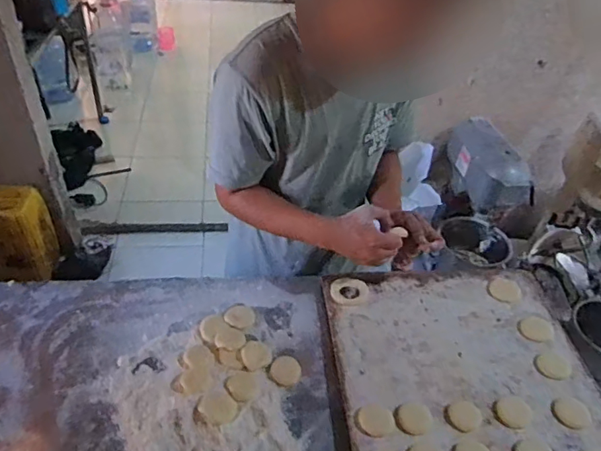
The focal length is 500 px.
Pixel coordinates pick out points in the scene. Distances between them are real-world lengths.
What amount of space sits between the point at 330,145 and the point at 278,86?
0.152 m

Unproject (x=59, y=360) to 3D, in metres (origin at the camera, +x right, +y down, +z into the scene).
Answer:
(-0.389, 0.218, 0.782)

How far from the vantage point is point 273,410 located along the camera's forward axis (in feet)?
2.467

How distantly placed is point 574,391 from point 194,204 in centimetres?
181.2

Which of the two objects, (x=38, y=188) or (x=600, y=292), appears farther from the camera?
(x=600, y=292)

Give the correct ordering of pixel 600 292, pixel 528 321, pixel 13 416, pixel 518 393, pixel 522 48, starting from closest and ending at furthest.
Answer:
1. pixel 13 416
2. pixel 518 393
3. pixel 528 321
4. pixel 522 48
5. pixel 600 292

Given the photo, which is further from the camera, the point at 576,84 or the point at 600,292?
the point at 600,292

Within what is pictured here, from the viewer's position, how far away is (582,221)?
2063 millimetres

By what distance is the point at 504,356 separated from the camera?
850 mm

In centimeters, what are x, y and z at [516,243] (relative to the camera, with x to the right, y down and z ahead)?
(92.8, 8.1, 215.5)

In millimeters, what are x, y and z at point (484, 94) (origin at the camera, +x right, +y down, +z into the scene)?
(656, -464, 1811)

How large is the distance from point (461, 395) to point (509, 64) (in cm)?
139.5

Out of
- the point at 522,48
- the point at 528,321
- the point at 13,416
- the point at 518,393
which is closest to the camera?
the point at 13,416

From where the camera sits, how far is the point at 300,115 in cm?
84.8

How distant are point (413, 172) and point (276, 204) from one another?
1.099m

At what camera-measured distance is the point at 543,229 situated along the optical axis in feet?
6.934

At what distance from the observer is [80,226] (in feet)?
6.834

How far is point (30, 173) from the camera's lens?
1819mm

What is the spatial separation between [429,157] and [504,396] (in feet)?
4.029

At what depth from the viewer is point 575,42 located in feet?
5.679

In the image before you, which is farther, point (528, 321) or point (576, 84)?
point (576, 84)

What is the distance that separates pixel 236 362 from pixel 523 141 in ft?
5.294

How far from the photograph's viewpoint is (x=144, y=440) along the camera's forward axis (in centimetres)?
68.9
